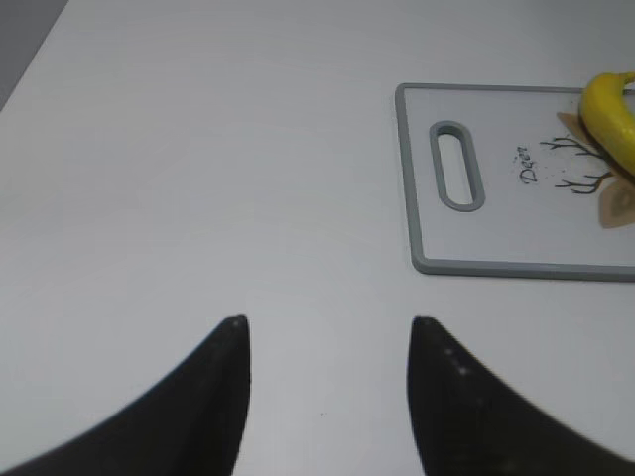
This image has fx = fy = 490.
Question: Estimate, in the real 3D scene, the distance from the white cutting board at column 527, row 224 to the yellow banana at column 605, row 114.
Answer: Roughly 5.4 inches.

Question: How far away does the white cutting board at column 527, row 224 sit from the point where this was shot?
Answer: About 16.1 inches from the camera.

